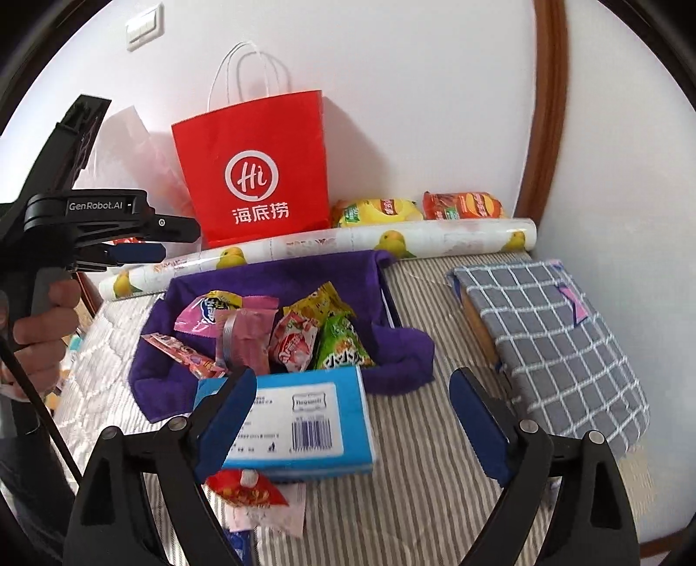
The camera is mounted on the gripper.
1. Could you estimate how far the purple towel at pixel (392, 348) is from the camera? Use centimetres.
27.2 centimeters
2. Estimate, in the real 3D scene, the distance from the blue box at pixel (300, 418) to the purple towel at pixel (392, 348). Use centimetres.
12.1 centimeters
3. Depth to the blue box at pixel (300, 418), please. Use centimetres.
19.2 centimeters
4. Along the viewing direction, how far away is the point at (316, 323)? Use centimetres.
30.1 centimeters
